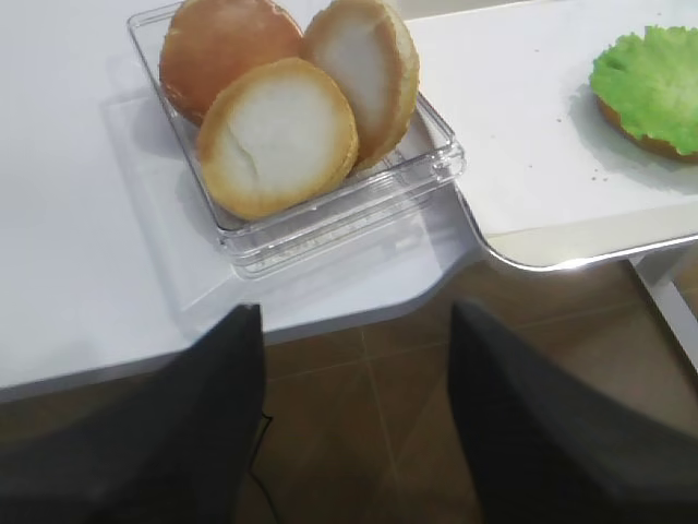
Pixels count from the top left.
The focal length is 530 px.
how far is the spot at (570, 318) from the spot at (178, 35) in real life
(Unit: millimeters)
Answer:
I get 1019 mm.
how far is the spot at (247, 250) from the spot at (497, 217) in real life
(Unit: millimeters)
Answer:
I get 155 mm.
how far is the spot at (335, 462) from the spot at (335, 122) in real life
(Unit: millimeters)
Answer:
I get 831 mm.
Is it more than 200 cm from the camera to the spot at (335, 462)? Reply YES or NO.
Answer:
NO.
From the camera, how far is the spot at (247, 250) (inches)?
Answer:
10.9 in or so.
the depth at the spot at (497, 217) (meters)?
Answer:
Estimated at 0.329 m.
